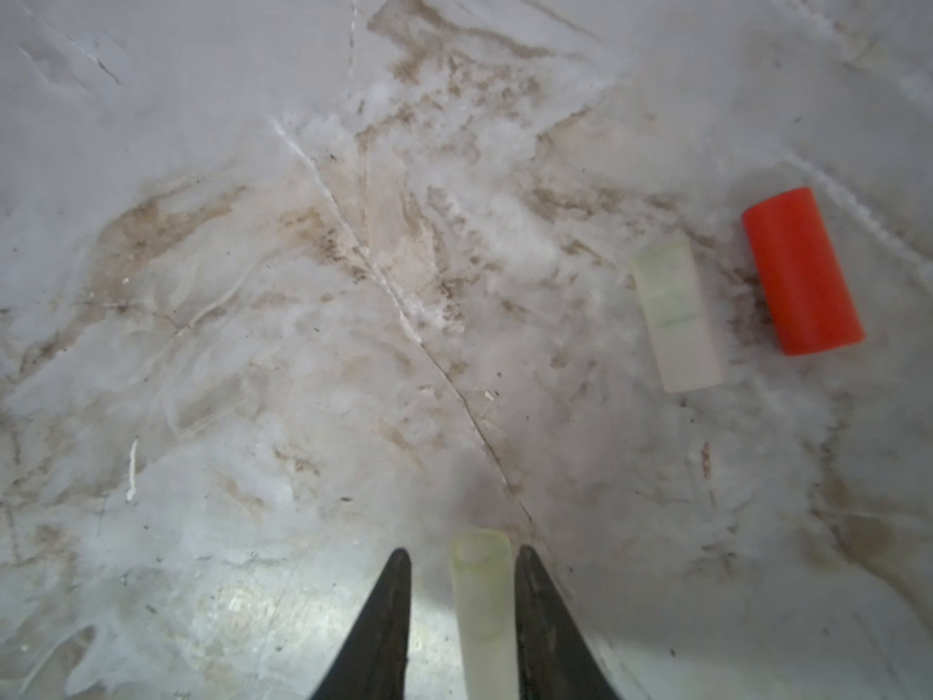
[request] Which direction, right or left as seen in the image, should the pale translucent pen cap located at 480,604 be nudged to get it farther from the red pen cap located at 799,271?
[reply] left
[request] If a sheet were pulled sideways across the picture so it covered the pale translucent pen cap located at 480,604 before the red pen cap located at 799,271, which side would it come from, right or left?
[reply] left
